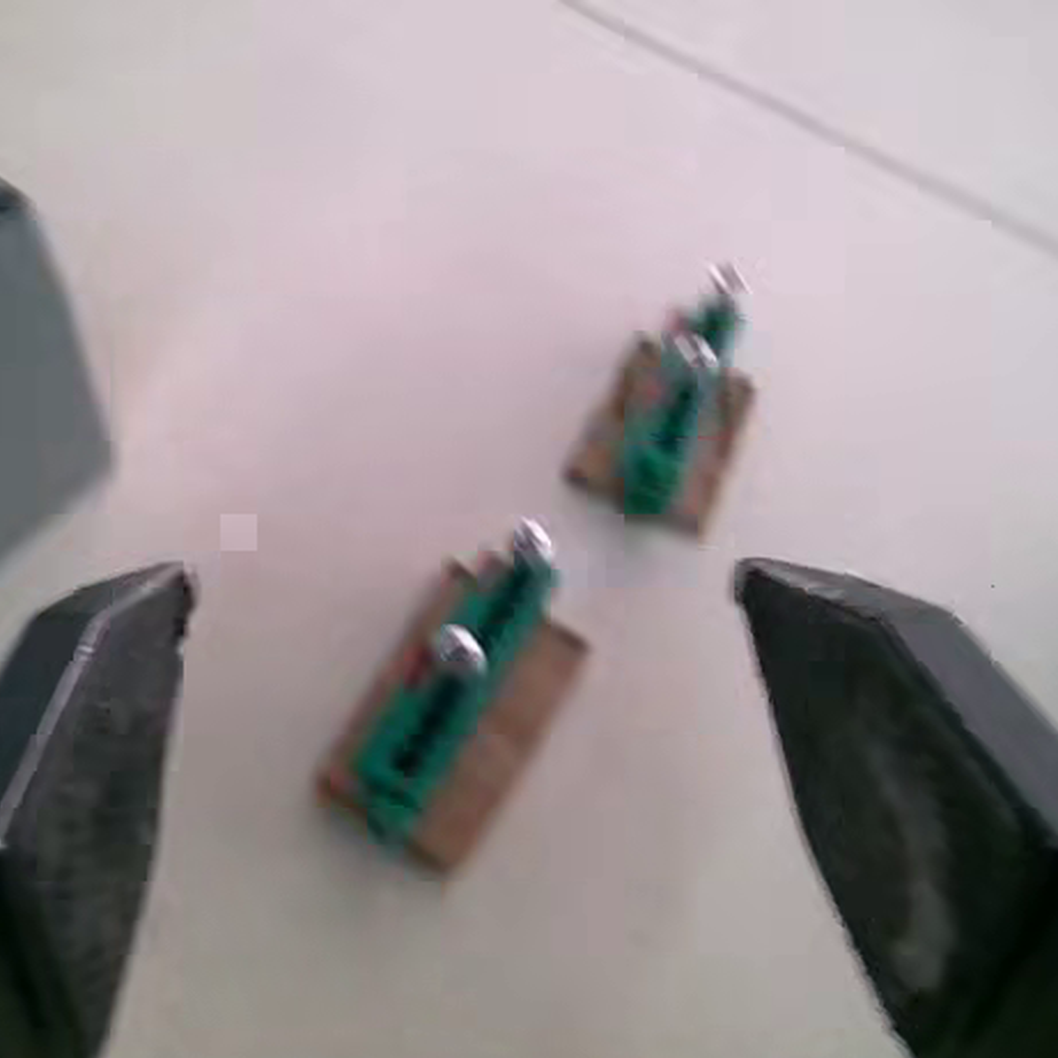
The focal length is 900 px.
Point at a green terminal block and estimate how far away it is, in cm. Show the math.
Pixel: (416, 740)
Endpoints: (367, 821), (542, 530)
Size in the image = sqrt((542 - 367)^2 + (821 - 530)^2) = 340 px
Real size: about 5.8 cm
Distance from the camera = focal length * real size / size in the image = 900 * 5.8 / 340 = 15.4 cm
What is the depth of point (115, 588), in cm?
8.8
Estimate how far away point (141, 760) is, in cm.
8.1
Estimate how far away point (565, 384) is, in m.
0.194
